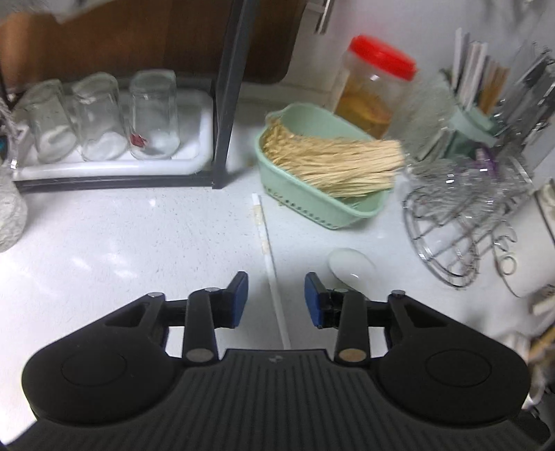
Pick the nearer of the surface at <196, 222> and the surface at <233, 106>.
The surface at <233, 106>
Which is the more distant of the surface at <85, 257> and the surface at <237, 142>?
The surface at <237, 142>
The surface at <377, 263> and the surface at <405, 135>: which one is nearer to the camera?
The surface at <377, 263>
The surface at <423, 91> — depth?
284 mm
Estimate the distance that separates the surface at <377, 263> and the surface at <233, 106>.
219 mm
